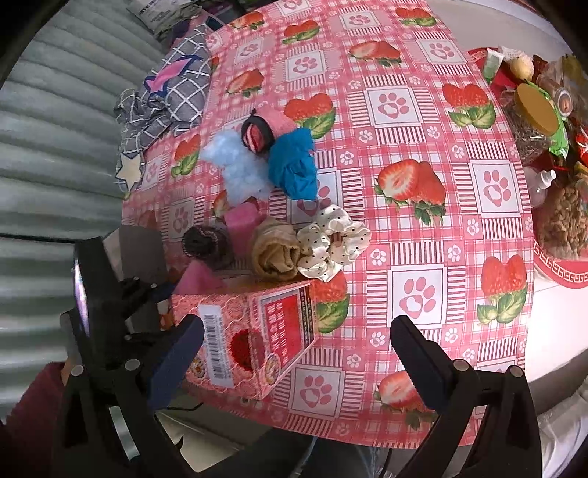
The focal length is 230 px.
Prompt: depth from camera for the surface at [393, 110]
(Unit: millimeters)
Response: The depth is 244 mm.

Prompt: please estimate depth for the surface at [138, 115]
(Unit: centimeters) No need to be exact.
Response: 36 cm or so.

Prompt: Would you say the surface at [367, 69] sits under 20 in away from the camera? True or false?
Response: true

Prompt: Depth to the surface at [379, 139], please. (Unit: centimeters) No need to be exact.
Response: Maybe 25 cm.

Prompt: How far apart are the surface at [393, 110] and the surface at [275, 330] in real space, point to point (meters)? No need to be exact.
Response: Best guess: 0.30 m.

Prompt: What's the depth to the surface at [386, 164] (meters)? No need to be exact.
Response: Estimated at 0.25 m.

